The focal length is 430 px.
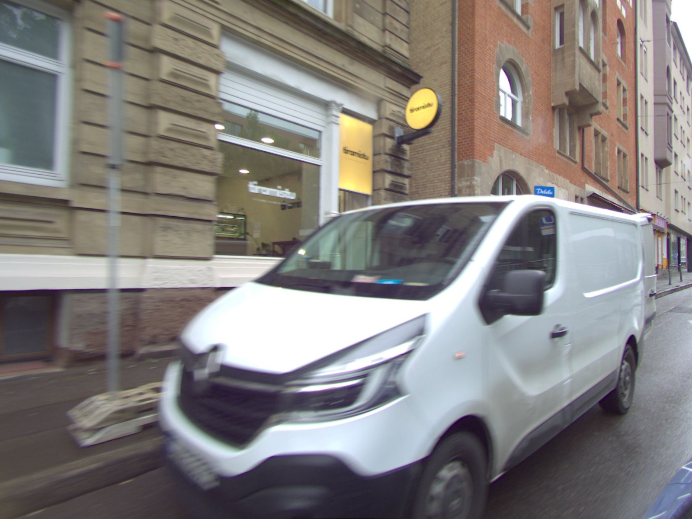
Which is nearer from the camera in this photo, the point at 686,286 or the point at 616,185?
the point at 686,286

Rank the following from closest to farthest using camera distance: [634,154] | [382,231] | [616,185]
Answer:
[382,231] < [616,185] < [634,154]

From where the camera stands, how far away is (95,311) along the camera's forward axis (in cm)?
491

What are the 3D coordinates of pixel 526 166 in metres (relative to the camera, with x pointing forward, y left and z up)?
(13.50, -5.72, 2.83)

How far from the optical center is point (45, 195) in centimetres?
470

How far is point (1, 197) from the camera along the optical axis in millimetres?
4482

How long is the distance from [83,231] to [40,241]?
418 mm

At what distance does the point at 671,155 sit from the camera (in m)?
27.9

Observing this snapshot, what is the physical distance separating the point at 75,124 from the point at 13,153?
2.33ft

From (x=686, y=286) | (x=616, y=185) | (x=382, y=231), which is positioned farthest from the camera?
(x=616, y=185)

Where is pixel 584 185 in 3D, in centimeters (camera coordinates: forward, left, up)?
(1744, -981, 293)

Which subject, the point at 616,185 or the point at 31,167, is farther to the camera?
the point at 616,185

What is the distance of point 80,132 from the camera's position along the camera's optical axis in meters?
4.94

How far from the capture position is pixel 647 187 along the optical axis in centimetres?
2558

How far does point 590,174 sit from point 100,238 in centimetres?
1879

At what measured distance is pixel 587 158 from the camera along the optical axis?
1775cm

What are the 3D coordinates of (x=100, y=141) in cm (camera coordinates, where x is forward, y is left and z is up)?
(507, 287, 134)

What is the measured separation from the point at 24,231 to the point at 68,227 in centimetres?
40

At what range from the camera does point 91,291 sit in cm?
496

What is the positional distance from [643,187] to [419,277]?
1118 inches

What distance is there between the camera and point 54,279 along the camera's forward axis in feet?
15.4

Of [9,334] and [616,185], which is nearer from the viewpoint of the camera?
[9,334]

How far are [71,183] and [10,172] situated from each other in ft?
1.88
